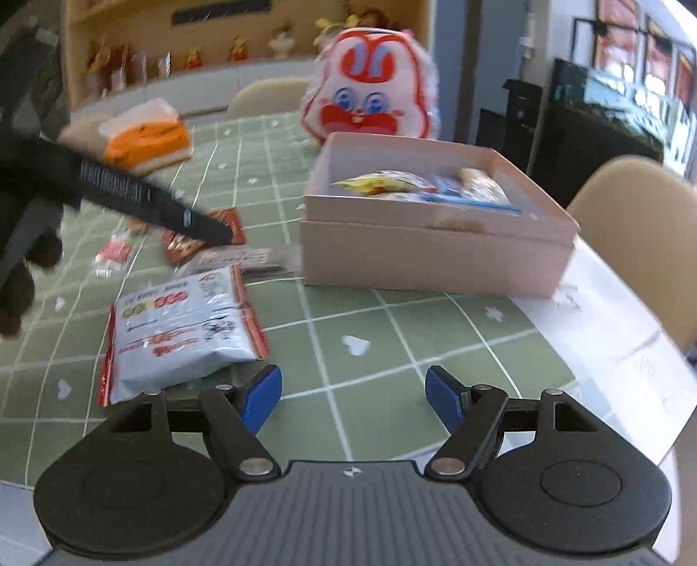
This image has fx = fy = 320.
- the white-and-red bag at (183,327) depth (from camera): 0.169 m
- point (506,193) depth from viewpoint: 0.308 m
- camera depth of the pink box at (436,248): 0.206 m
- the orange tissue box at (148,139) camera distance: 0.420 m
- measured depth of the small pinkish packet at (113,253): 0.262 m
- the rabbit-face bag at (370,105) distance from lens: 0.412 m
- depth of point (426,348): 0.189 m
